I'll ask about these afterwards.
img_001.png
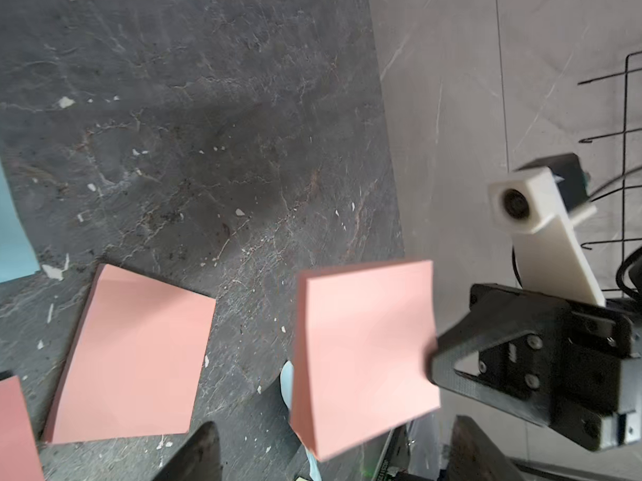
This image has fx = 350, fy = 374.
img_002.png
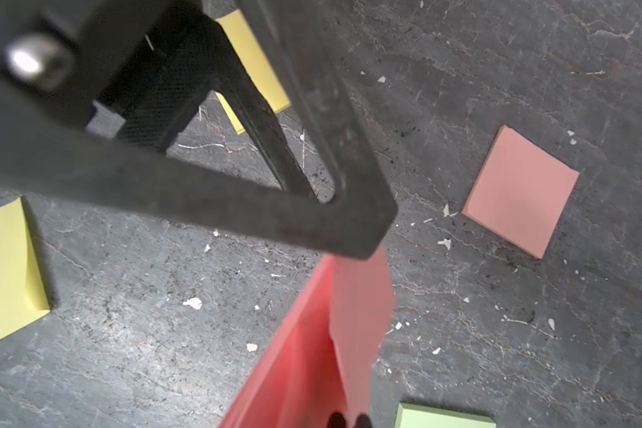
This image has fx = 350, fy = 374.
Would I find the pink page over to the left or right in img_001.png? left
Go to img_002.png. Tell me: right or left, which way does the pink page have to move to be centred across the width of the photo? left
